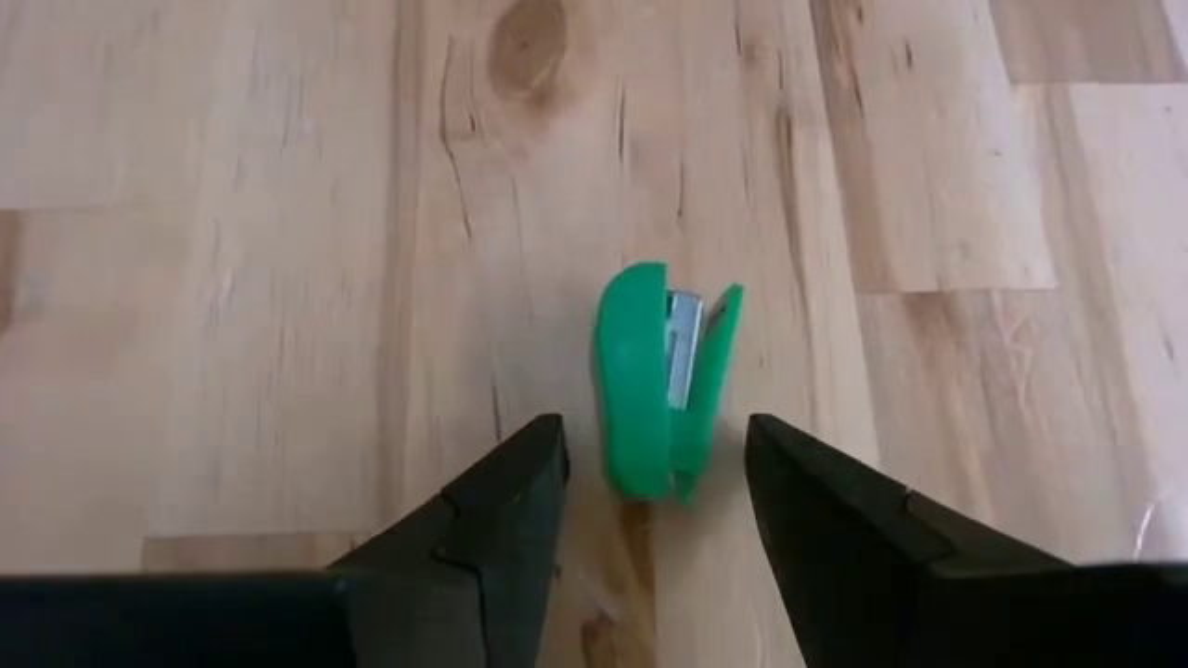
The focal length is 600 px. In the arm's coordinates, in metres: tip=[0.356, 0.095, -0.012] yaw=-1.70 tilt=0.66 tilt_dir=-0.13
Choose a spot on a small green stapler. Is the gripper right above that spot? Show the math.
Small green stapler: pixel (667, 379)
Where the gripper would land: (663, 436)
Error right in the picture ≈ 0.000 m
Error up in the picture ≈ 0.008 m
Picture right, in the arm's axes = (cos(yaw), sin(yaw)) = (cos(-1.70), sin(-1.70)) = (-0.129, -0.992)
Picture up, in the arm's axes = (-sin(yaw), cos(yaw)) = (0.992, -0.129)
Move = error right × picture right + error up × picture up = 0.000 × (-0.129, -0.992) + 0.008 × (0.992, -0.129) = (0.008, -0.001) m
New position = tip + move = (0.356, 0.095) + (0.008, -0.001) = (0.364, 0.094) m
Distance to move = √(0.008² + (-0.001)²) = 0.008 m
Lined up (within 0.02 m)? 0.008 < 0.02, so yes
